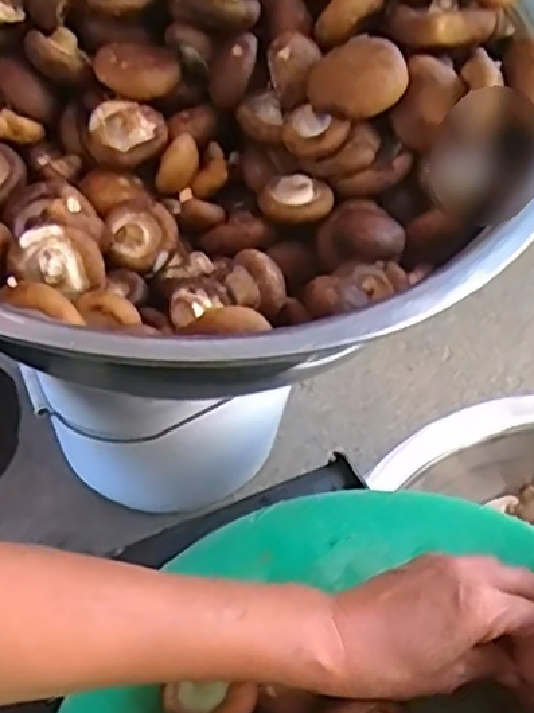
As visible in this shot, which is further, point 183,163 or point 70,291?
point 183,163

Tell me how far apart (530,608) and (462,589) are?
4.7cm

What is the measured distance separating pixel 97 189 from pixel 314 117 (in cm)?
15.6

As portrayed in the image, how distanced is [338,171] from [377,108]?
0.167 feet

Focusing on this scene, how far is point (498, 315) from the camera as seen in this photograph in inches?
43.18

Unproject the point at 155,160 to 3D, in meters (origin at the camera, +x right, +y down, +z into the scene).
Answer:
(-0.078, -0.134, 0.567)

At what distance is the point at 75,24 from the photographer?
1.960 feet

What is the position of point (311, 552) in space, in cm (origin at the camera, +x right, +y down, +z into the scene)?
(2.8, 12.4, 49.1)

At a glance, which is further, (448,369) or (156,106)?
(448,369)

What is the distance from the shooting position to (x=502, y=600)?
1.291 ft

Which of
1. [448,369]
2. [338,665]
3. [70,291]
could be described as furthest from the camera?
[448,369]

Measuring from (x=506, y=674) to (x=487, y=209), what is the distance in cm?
31.8

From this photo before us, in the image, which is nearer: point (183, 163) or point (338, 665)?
point (338, 665)

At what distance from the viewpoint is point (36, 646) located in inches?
12.01

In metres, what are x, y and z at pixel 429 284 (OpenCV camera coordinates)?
(0.093, -0.040, 0.466)

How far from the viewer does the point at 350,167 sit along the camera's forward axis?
57.0cm

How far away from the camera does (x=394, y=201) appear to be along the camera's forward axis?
0.596 m

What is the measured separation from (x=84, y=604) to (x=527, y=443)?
62.8cm

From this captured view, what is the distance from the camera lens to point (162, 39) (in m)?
0.610

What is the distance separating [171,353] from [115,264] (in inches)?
6.52

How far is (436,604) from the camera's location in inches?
15.29

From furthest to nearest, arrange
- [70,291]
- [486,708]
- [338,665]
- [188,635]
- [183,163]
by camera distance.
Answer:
[183,163] → [70,291] → [486,708] → [338,665] → [188,635]

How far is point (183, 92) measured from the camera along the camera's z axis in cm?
59.8
